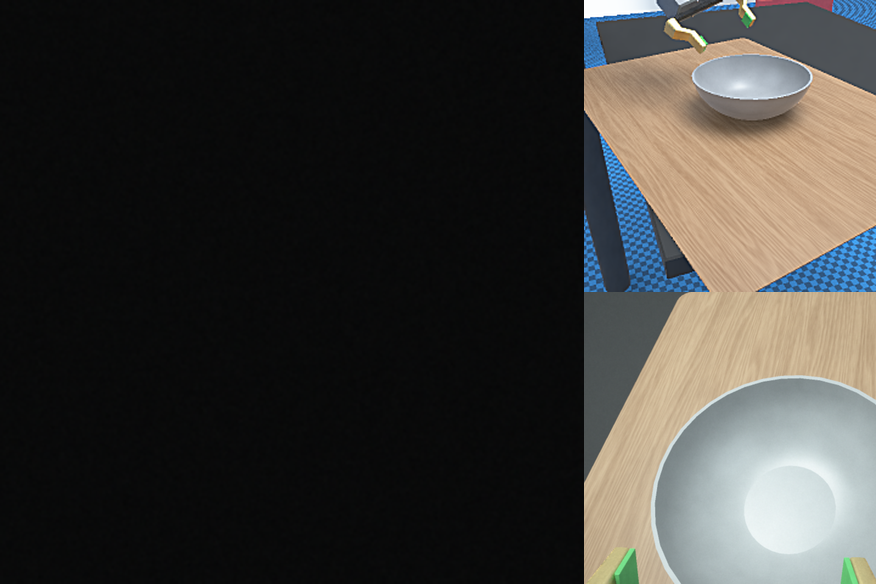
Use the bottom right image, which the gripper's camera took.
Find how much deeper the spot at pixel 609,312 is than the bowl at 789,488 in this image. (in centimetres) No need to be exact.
My estimate is 22 cm.
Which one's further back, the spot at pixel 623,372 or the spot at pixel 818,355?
The spot at pixel 623,372 is further.
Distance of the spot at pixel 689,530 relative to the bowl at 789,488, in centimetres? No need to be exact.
Just about 9 cm.
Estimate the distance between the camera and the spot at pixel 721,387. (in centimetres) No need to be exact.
Its depth is about 35 cm.
